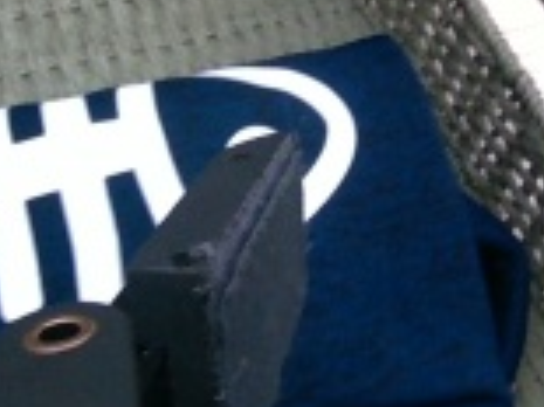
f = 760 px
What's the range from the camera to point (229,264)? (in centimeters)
8 centimeters

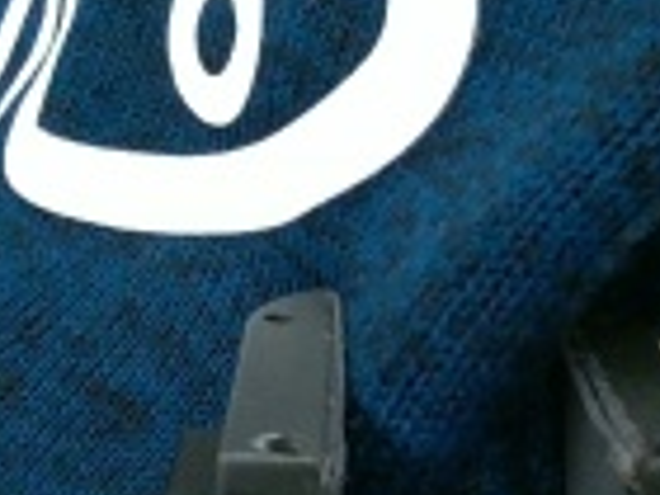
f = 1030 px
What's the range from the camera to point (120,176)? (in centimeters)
14 centimeters

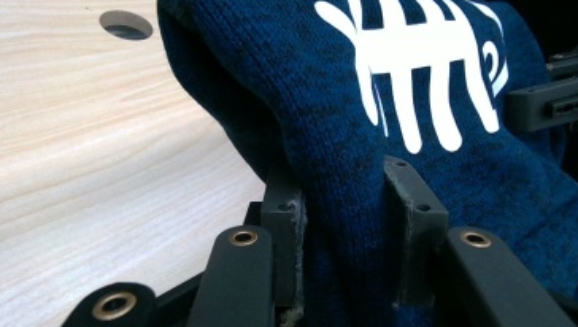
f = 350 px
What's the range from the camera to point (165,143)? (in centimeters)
30 centimeters

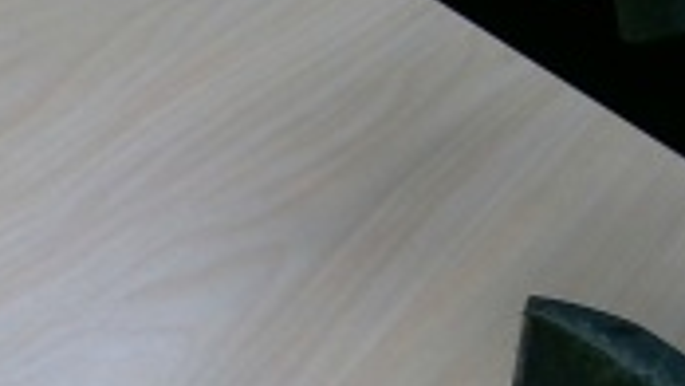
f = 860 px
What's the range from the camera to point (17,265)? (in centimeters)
27 centimeters

